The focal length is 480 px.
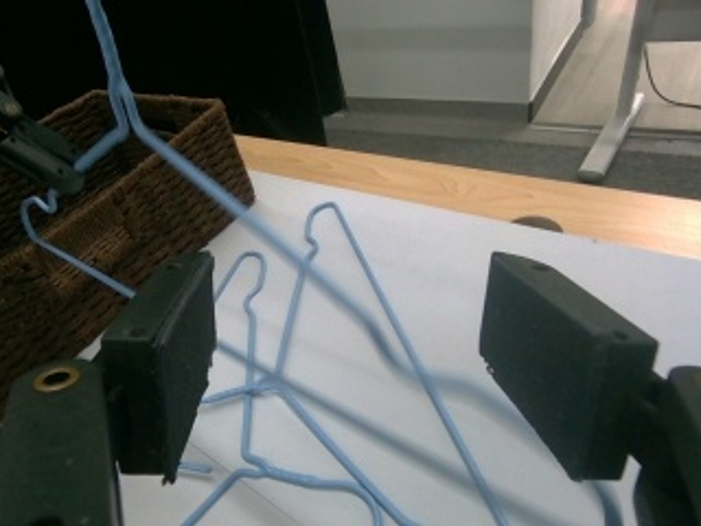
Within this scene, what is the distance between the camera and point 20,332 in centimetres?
36.2

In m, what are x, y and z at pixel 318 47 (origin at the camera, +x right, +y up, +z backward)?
(-0.120, 0.796, -1.745)

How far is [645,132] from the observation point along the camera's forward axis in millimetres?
1583

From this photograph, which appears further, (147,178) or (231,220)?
(231,220)

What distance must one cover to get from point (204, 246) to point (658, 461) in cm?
46.7

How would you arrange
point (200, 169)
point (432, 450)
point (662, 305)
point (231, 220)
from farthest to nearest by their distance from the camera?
1. point (231, 220)
2. point (200, 169)
3. point (662, 305)
4. point (432, 450)

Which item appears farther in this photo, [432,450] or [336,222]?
[336,222]

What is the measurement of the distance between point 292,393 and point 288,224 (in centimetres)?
20.3

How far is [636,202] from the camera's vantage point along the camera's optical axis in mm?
450

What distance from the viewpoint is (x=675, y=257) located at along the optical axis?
36.9cm

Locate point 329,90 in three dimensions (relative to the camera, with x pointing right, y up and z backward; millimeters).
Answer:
(-86, 678, -1872)

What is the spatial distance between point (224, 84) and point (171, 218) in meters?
1.083

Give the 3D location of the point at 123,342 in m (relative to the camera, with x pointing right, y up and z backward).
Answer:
(-0.032, -0.011, -0.063)

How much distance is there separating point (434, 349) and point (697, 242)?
23.5 centimetres

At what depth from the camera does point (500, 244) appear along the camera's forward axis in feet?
1.359

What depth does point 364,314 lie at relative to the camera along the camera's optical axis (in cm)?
38.4

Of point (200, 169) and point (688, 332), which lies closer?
point (688, 332)

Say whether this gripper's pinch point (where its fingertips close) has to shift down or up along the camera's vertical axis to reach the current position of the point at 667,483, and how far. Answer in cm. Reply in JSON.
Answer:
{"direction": "down", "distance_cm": 2.3}

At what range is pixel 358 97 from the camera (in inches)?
80.45

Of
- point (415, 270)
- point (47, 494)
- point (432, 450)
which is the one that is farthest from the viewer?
point (415, 270)

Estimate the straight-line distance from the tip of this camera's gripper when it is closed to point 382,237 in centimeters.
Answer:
33.9

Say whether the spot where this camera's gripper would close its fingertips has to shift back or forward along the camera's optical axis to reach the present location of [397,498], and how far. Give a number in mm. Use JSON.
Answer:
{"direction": "forward", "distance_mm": 164}

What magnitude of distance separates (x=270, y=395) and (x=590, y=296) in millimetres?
292

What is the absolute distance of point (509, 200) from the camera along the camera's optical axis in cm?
48.6

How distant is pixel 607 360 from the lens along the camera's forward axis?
0.071m

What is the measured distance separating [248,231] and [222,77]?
1058 mm

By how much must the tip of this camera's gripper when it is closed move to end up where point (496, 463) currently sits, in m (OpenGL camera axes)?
(0.085, -0.109, -0.170)
